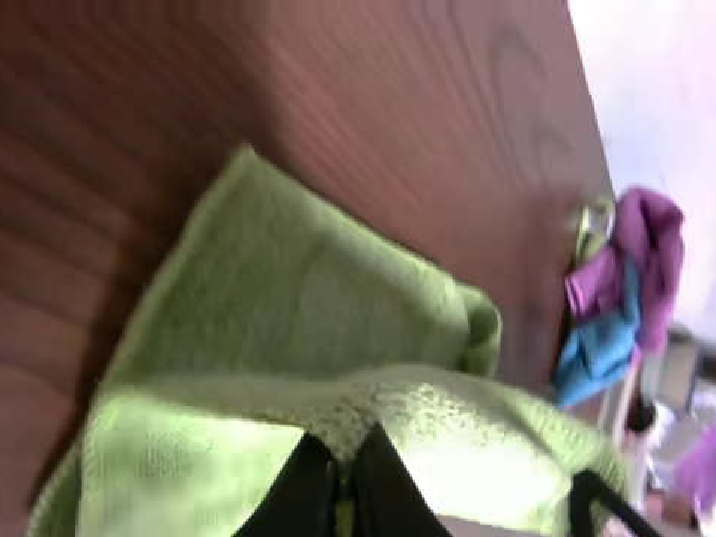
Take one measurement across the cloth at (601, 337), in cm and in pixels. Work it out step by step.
Real size ≈ 6.5 cm
Opposite edges: (582, 323), (631, 360)
Size in pixels = √((631 − 582)² + (360 − 323)²) = 61 px
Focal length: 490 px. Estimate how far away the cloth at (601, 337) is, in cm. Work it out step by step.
Depth = focal length × real size ÷ size in pixels = 490 × 6.5 ÷ 61 = 52.2 cm
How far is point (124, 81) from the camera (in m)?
0.127
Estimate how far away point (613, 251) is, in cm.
51.3
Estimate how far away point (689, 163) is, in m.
0.560
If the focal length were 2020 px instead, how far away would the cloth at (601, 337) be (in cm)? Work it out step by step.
Depth = focal length × real size ÷ size in pixels = 2020 × 6.5 ÷ 61 = 215.2 cm
